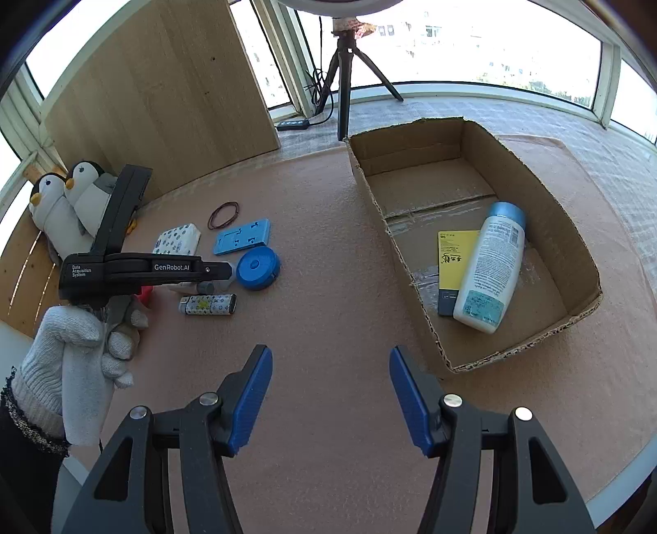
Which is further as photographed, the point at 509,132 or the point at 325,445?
the point at 509,132

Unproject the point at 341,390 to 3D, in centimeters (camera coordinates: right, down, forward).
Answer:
(0.9, 8.6, 19.6)

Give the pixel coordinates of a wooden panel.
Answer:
(164, 90)

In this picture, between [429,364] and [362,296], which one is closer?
[429,364]

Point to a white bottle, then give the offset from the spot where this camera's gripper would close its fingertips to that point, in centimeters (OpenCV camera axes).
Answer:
(491, 266), offset (12.7, -5.1, 4.2)

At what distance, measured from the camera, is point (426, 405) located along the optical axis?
72 mm

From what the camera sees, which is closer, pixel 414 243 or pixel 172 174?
pixel 414 243

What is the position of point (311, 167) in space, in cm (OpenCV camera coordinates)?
(-2.6, -17.0, 33.9)

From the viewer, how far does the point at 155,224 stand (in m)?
0.393

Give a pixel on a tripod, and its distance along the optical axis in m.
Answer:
(345,69), 0.288 m

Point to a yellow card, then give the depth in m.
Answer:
(453, 263), 0.212 m

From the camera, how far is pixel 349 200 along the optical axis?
28.9 cm

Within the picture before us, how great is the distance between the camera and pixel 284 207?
1.018 feet

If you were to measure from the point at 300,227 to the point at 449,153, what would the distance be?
22.1 centimetres

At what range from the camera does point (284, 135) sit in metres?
0.421

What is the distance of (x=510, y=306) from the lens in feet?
0.606

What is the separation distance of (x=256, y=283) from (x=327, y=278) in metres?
0.072

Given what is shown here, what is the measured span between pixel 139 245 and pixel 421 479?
54.0 cm

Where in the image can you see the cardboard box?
(582, 263)

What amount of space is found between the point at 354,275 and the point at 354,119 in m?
0.333

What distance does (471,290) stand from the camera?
0.171 metres

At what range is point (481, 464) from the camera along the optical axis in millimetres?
136
